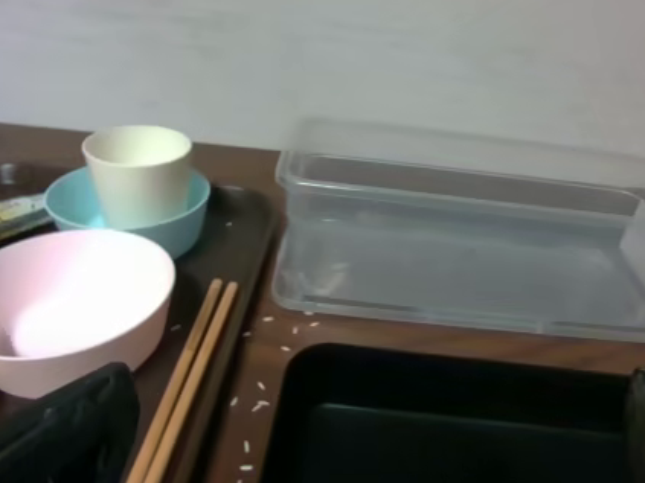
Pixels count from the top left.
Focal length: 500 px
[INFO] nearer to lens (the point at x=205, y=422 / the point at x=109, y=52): the point at x=205, y=422
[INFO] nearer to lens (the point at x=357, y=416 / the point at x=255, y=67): the point at x=357, y=416
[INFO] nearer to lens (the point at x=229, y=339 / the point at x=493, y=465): the point at x=493, y=465
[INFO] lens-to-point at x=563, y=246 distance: 13.4 inches
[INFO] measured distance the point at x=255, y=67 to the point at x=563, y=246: 15.4 inches
